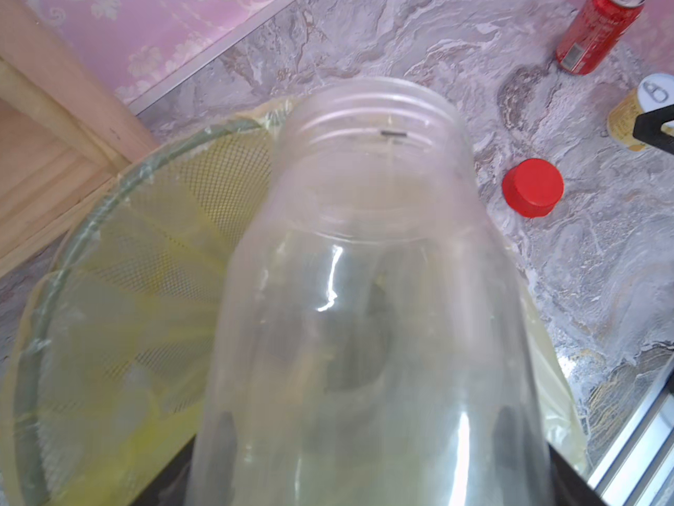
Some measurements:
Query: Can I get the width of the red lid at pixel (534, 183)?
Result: 3in.
